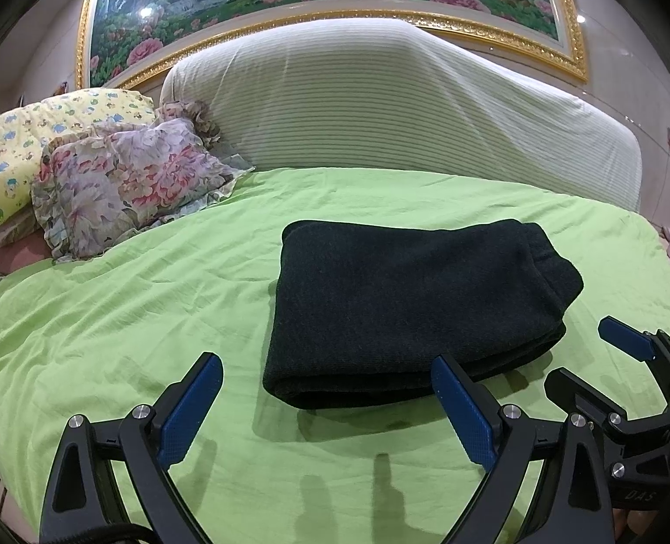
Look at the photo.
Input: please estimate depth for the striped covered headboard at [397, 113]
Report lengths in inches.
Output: 19.3
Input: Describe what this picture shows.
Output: A folded black cloth item lies on a bed with a light green sheet, with patterned pillows to the left, a covered headboard and a gold-framed picture behind, and black gripper fingers with blue pads in front.
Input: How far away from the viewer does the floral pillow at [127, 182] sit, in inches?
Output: 16.2
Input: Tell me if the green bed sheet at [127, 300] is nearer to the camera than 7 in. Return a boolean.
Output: false
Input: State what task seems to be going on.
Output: A folded piece of fabric on a bed seems to be being folded or handled with grippers.
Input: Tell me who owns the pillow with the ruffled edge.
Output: Can't tell from the photo.
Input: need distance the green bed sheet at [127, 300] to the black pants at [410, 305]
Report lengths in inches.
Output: 13.3
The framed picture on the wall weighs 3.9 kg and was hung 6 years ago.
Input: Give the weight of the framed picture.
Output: The framed picture weighs 3.9 kg.
